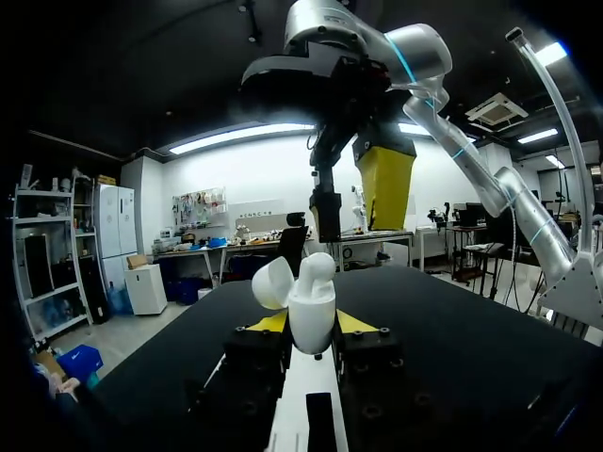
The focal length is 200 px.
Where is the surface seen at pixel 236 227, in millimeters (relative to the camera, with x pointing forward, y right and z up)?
(3037, -1282, 157)

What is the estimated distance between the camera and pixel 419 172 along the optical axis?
310.2 centimetres

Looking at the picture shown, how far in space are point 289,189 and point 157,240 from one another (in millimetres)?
2366

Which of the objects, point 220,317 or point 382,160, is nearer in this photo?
point 382,160

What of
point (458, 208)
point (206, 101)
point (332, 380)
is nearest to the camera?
point (332, 380)

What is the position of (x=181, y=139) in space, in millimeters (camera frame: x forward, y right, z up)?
(2551, -2312, 1681)

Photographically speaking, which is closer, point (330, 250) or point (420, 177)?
point (330, 250)

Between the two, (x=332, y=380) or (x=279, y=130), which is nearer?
(x=332, y=380)

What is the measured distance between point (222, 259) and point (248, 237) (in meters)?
0.541

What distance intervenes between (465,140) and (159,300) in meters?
3.087

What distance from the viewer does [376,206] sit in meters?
0.088

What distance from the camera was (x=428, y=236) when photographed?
3.162 meters

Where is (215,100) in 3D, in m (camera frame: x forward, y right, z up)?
(2.365, -1.631, 2.234)

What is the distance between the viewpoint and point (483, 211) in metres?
2.898

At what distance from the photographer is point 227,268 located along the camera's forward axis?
8.981ft

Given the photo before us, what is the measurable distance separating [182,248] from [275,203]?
166.9 centimetres

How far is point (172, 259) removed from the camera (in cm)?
272.6

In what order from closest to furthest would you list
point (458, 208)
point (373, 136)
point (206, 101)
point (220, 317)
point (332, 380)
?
point (373, 136), point (332, 380), point (220, 317), point (206, 101), point (458, 208)

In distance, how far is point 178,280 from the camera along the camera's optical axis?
2463mm

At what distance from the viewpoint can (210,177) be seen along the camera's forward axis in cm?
300.9

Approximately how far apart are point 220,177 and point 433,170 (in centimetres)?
384.8

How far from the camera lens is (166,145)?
2521 mm

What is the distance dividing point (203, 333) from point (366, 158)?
1.287 feet
